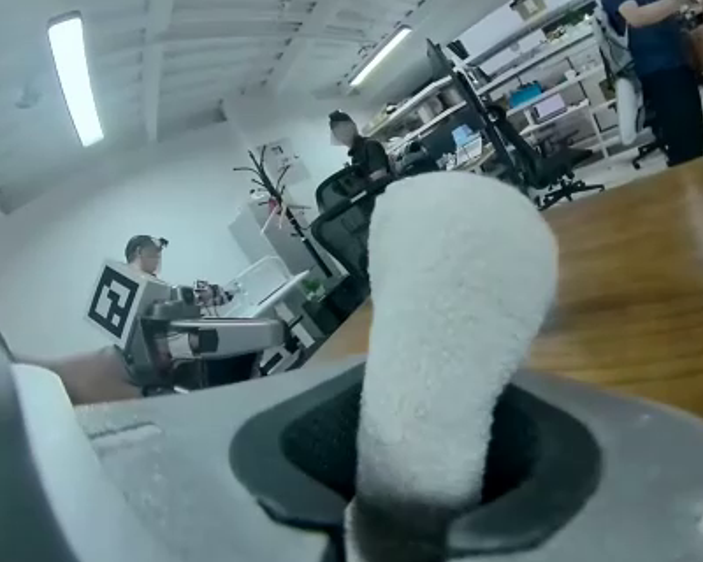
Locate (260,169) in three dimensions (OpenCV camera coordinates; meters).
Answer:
(-0.713, -0.806, 1.916)

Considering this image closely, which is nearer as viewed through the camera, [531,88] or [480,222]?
[480,222]

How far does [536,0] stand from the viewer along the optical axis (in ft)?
4.48

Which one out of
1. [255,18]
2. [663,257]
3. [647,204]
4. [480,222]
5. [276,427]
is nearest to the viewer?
[480,222]

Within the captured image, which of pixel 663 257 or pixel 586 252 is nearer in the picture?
pixel 663 257

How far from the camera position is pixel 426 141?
3096 millimetres

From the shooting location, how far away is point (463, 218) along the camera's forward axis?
6.5cm

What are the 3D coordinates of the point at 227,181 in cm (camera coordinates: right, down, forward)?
(-144.4, -105.3, 287.3)

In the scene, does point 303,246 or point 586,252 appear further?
point 303,246

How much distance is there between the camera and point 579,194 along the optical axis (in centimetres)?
174.1

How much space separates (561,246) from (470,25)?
447.1 centimetres

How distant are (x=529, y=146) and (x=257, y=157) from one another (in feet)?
9.56

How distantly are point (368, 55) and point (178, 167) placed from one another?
299.7cm

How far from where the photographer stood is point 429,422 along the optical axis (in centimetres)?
7.5

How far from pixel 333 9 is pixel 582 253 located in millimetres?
2947

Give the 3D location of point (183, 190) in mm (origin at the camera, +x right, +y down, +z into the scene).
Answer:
(-1835, -870, 2652)

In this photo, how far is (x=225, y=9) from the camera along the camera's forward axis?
4.857 ft

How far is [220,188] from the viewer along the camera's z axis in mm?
2832

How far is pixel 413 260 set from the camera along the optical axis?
0.07m

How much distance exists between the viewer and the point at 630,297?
0.753 ft

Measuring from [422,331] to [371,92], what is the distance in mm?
4974

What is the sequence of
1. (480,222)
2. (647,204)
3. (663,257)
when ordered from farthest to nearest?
(647,204) > (663,257) > (480,222)

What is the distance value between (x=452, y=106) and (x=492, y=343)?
405.9 cm
